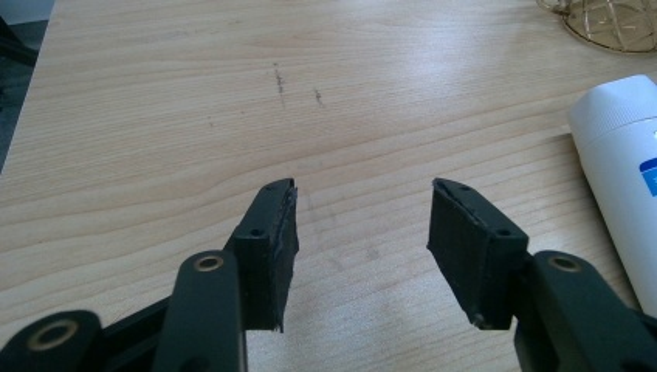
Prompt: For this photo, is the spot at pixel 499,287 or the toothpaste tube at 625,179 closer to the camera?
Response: the spot at pixel 499,287

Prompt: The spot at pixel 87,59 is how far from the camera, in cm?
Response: ~22.5 cm

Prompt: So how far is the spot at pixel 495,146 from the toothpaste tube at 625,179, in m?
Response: ~0.057 m

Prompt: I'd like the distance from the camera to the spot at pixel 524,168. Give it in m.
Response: ~0.172 m

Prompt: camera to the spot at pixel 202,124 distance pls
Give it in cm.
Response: ~19.1 cm

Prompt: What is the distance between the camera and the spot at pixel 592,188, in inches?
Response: ~6.2 in

